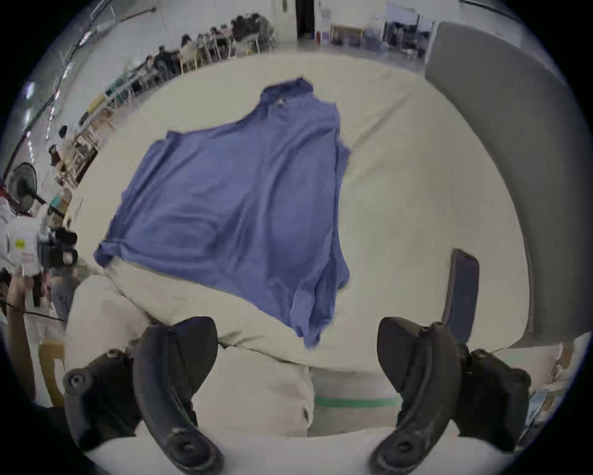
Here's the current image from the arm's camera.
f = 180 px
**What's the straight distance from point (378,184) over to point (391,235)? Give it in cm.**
~9.2 centimetres.

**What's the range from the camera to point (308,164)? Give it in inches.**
~12.0 inches.

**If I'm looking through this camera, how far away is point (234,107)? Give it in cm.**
~41.9 centimetres.

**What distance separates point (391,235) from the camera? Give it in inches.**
~10.1 inches.

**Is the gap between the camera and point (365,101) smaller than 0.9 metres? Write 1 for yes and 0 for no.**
1

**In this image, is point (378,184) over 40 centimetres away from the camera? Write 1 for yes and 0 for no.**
0

